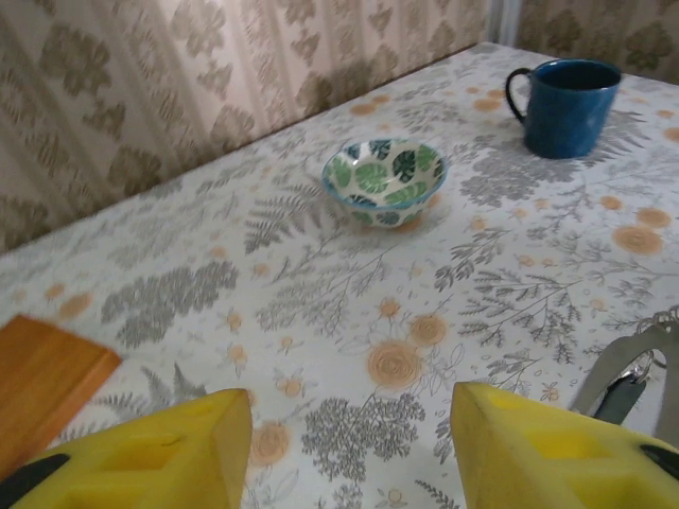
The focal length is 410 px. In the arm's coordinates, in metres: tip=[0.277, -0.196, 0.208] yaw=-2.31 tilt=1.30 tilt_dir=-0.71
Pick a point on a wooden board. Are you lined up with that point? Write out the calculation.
Wooden board: pixel (42, 382)
Going straight down, the gripper lands: below the image
Gap right in the image ≈ -0.257 m
Gap up in the image ≈ 0.124 m
Image right, in the arm's axes = (cos(yaw), sin(yaw)) = (cos(-2.31), sin(-2.31)) = (-0.674, -0.739)
Image up, in the arm's axes = (-sin(yaw), cos(yaw)) = (0.739, -0.674)
Move = gap right * image right + gap up * image up = -0.257 * (-0.674, -0.739) + 0.124 * (0.739, -0.674) = (0.265, 0.106) m
Target = tip + move = (0.277, -0.196) + (0.265, 0.106) = (0.542, -0.090) m
Length of the move = sqrt(0.265^2 + 0.106^2) = 0.285 m
Lined up (within 0.02 m)? 0.285 >= 0.02, so no
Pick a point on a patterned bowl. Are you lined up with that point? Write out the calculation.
Patterned bowl: pixel (384, 180)
Going straight down, the gripper lands: below the image
Gap right in the image ≈ 0.025 m
Gap up in the image ≈ 0.353 m
Image right, in the arm's axes = (cos(yaw), sin(yaw)) = (cos(-2.31), sin(-2.31)) = (-0.674, -0.739)
Image up, in the arm's axes = (-sin(yaw), cos(yaw)) = (0.739, -0.674)
Move = gap right * image right + gap up * image up = 0.025 * (-0.674, -0.739) + 0.353 * (0.739, -0.674) = (0.244, -0.256) m
Target = tip + move = (0.277, -0.196) + (0.244, -0.256) = (0.521, -0.452) m
Length of the move = sqrt(0.244^2 + (-0.256)^2) = 0.354 m
Lined up (within 0.02 m)? 0.354 >= 0.02, so no
